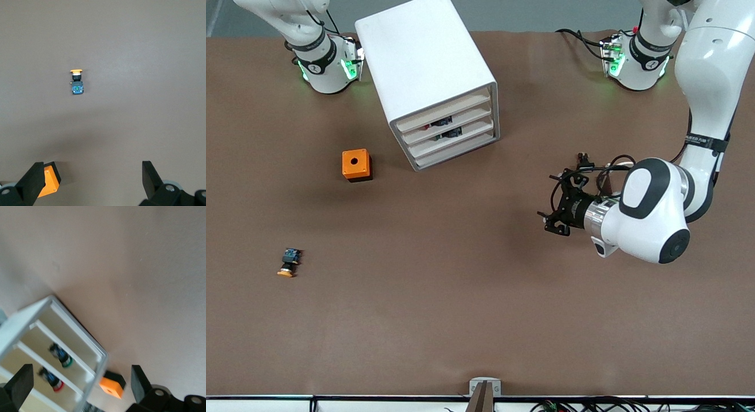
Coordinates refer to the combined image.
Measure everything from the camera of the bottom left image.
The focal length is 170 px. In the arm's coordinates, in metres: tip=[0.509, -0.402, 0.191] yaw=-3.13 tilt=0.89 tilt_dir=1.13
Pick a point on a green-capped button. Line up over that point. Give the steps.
Green-capped button: at (61, 356)
Going straight down, the gripper lands at: (142, 268)
Gap right in the image ≈ -0.143 m
Gap up in the image ≈ -0.282 m
Image right, in the arm's axes = (cos(yaw), sin(yaw)) = (cos(-3.13), sin(-3.13)) = (-1.000, -0.012)
Image up, in the arm's axes = (-sin(yaw), cos(yaw)) = (0.012, -1.000)
Move = gap right × image right + gap up × image up = -0.143 × (-1.000, -0.012) + (-0.282) × (0.012, -1.000) = (0.140, 0.284) m
Goal = tip + move = (0.509, -0.402) + (0.140, 0.284) = (0.649, -0.118) m
Length of the move = √(0.140² + 0.284²) = 0.317 m
Lined up before the move (within 0.02 m)? 0.317 ≥ 0.02, so no
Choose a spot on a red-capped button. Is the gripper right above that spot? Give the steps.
Red-capped button: at (52, 378)
Going straight down, the gripper lands at: (142, 268)
Gap right in the image ≈ -0.135 m
Gap up in the image ≈ -0.298 m
Image right, in the arm's axes = (cos(yaw), sin(yaw)) = (cos(-3.13), sin(-3.13)) = (-1.000, -0.012)
Image up, in the arm's axes = (-sin(yaw), cos(yaw)) = (0.012, -1.000)
Move = gap right × image right + gap up × image up = -0.135 × (-1.000, -0.012) + (-0.298) × (0.012, -1.000) = (0.131, 0.300) m
Goal = tip + move = (0.509, -0.402) + (0.131, 0.300) = (0.640, -0.102) m
Length of the move = √(0.131² + 0.300²) = 0.327 m
Lined up (within 0.02 m)? 0.327 ≥ 0.02, so no
